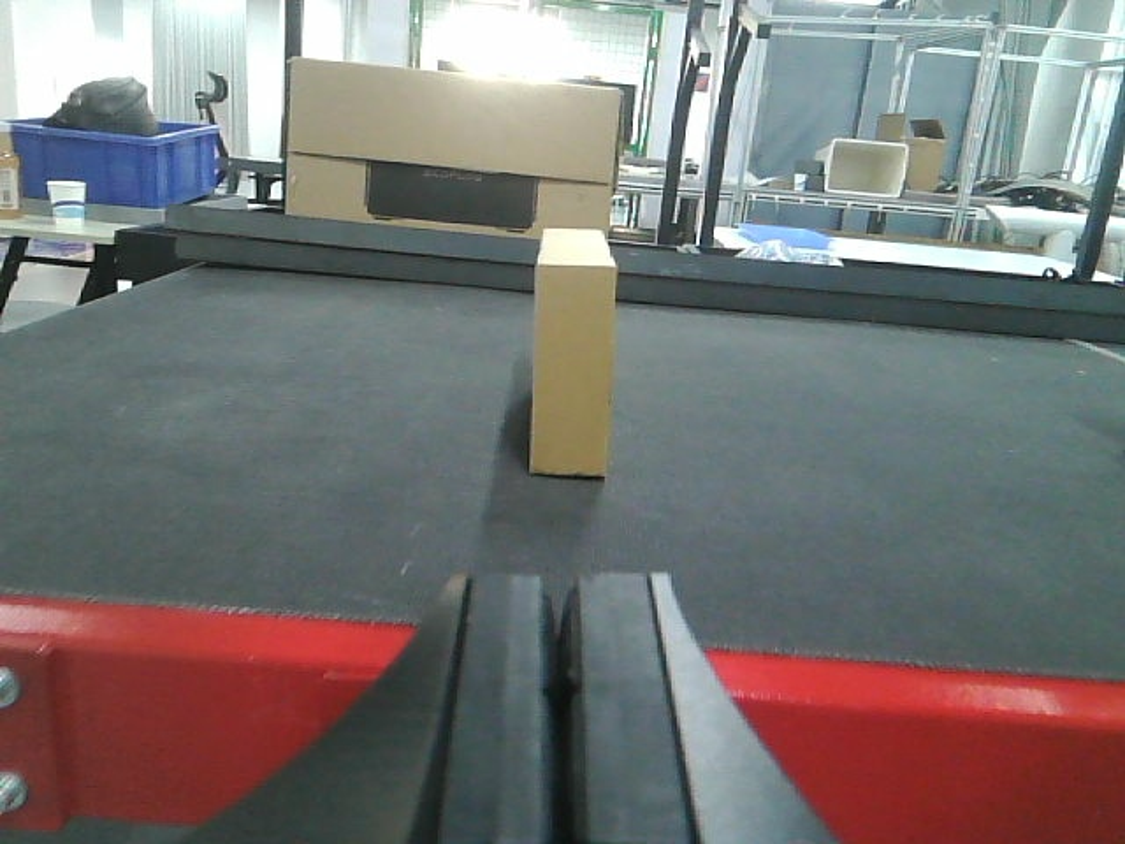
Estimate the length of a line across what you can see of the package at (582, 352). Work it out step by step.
True span: about 5.3 cm
Edges: (534, 351), (615, 354)
Span in the image = sqrt((615 - 534)^2 + (354 - 351)^2) = 81 px
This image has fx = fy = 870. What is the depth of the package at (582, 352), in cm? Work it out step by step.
Distance from the camera = focal length * true span / span in the image = 870 * 5.3 / 81 = 56.9 cm
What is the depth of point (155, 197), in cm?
188.6
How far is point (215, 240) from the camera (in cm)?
124.4
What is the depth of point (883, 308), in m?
1.24
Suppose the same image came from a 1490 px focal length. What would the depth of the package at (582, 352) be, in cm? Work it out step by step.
Distance from the camera = focal length * true span / span in the image = 1490 * 5.3 / 81 = 97.5 cm
